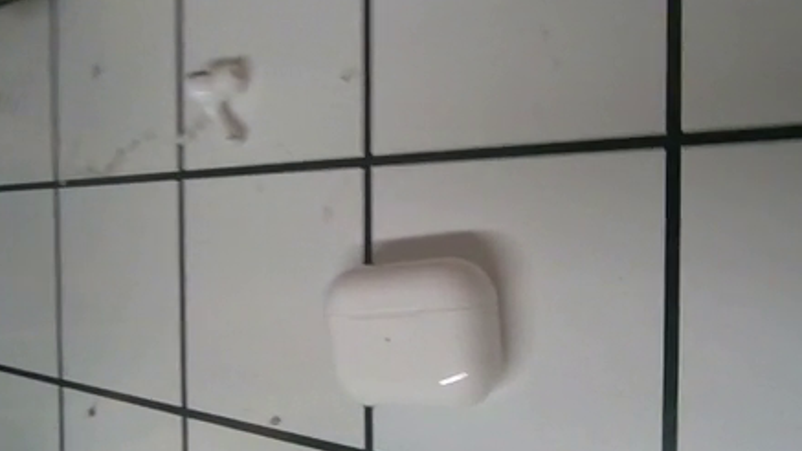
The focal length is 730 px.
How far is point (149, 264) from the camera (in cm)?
31.7
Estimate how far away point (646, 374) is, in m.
0.190
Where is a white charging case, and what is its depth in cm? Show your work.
Position in the image: (413, 325)
Edge pixels: (332, 340), (499, 328)
Size in the image = sqrt((499 - 332)^2 + (340 - 328)^2) = 167 px
Physical size: about 5.4 cm
Depth = focal length * physical size / size in the image = 730 * 5.4 / 167 = 23.6 cm
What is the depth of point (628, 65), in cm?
19.0
